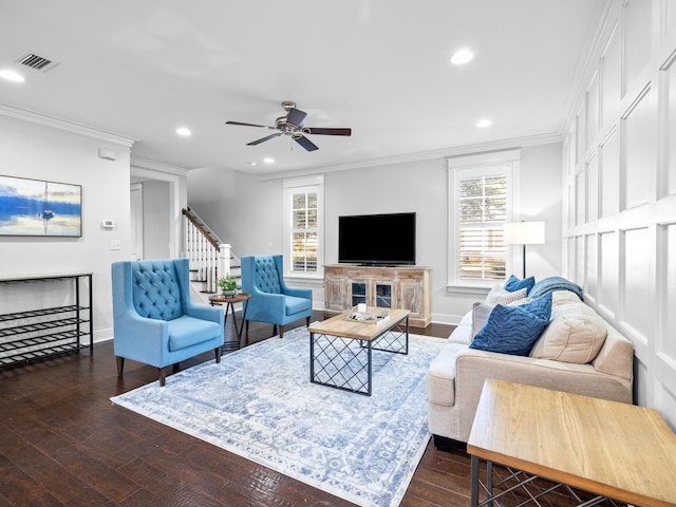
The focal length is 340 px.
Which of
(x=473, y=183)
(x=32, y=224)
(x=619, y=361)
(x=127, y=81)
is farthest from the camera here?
(x=473, y=183)

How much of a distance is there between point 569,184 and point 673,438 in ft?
10.6

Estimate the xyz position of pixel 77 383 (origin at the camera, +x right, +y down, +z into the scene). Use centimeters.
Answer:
(-231, 116, 303)

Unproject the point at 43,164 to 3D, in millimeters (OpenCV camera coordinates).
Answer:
(-3361, -1020, 3895)

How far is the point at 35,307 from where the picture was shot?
152 inches

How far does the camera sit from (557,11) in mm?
2152

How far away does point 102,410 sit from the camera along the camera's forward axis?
8.31ft

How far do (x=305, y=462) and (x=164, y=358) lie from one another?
1.64 metres

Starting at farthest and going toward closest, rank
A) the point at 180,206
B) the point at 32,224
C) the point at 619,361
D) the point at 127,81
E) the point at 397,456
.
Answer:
the point at 180,206
the point at 32,224
the point at 127,81
the point at 397,456
the point at 619,361

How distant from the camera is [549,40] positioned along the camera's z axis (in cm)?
246

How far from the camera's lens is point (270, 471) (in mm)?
1840

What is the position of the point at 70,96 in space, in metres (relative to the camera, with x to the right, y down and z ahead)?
(-2.62, -1.53, 3.33)

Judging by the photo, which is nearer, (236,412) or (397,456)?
(397,456)

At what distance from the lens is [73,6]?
2.08 m

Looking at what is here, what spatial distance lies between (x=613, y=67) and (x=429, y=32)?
115 cm

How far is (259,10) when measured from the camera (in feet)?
7.00

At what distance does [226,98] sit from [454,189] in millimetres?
3437

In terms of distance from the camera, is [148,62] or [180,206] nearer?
[148,62]

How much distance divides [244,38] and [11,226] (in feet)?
10.9

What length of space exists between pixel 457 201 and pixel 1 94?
5464 mm

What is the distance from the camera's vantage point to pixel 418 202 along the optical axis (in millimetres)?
5480

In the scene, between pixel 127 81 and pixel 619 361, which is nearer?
pixel 619 361

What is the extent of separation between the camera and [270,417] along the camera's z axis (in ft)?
7.89
